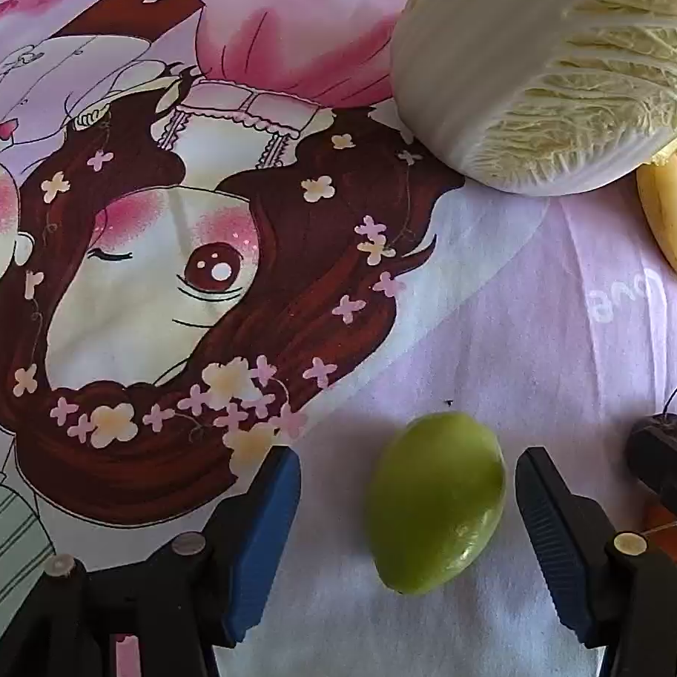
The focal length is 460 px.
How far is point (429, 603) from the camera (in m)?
0.12
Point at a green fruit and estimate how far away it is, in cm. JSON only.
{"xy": [437, 491], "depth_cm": 11.1}
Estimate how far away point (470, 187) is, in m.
0.18
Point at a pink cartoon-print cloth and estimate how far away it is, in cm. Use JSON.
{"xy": [140, 230], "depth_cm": 14.2}
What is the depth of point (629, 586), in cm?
6.2
